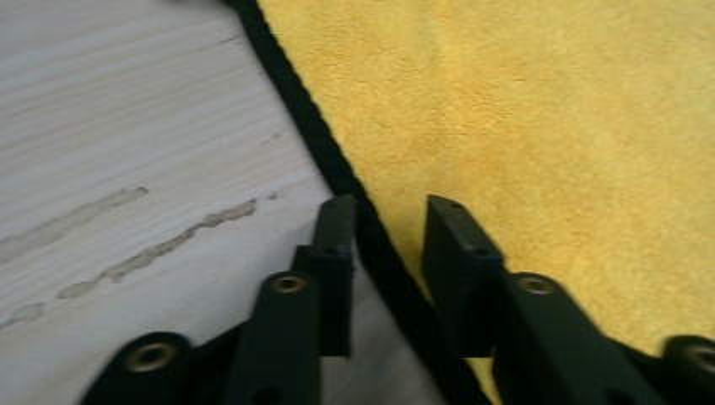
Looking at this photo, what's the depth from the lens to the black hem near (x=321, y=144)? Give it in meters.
0.134 m
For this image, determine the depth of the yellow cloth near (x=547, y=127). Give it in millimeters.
141 mm
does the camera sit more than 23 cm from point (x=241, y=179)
No
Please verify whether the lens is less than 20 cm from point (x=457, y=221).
Yes
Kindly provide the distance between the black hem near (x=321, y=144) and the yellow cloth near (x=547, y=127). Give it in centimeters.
8.7 cm
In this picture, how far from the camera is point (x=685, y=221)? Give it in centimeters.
12.3 cm
